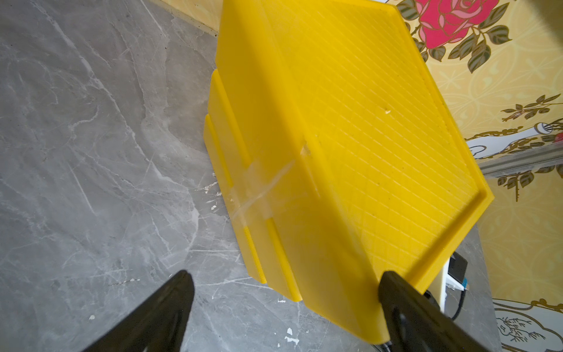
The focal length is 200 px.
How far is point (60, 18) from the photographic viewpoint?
10.58 inches

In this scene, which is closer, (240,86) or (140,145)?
(240,86)

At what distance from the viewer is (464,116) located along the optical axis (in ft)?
1.636

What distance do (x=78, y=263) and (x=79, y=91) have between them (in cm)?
20.1

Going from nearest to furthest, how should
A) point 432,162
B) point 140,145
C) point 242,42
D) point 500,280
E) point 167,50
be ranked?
point 242,42, point 432,162, point 140,145, point 167,50, point 500,280

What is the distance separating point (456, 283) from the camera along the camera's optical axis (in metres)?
0.226

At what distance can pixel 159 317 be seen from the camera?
0.248 feet

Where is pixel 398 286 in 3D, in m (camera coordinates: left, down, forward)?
(-0.047, 0.044, 0.080)

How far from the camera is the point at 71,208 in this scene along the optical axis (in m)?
0.223

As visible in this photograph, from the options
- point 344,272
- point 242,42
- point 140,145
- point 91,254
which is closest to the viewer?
point 344,272

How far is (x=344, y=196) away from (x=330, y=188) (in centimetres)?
1.5

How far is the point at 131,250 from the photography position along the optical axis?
23.5 cm

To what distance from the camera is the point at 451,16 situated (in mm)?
321

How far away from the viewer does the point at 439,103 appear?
7.38 inches

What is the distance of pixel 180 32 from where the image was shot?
0.343 metres

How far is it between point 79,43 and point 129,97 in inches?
3.63

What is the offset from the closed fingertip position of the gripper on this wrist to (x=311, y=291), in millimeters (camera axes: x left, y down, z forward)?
(-19, 24, 34)

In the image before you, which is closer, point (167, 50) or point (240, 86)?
point (240, 86)

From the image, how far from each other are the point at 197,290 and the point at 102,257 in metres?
0.112

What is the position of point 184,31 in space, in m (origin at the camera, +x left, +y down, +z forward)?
(0.174, -0.230, 0.347)

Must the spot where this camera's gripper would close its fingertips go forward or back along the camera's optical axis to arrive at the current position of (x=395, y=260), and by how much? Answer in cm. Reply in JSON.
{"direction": "forward", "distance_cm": 1.8}

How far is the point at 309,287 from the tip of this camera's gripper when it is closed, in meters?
0.045

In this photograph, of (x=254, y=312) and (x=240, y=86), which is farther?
(x=254, y=312)

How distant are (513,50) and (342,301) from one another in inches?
20.80

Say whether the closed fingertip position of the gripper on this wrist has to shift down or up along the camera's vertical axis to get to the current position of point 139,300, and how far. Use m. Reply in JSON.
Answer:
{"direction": "down", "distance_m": 0.089}

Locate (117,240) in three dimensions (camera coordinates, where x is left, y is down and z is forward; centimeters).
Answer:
(19.6, 7.7, 23.2)

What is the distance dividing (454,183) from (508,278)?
0.692 metres
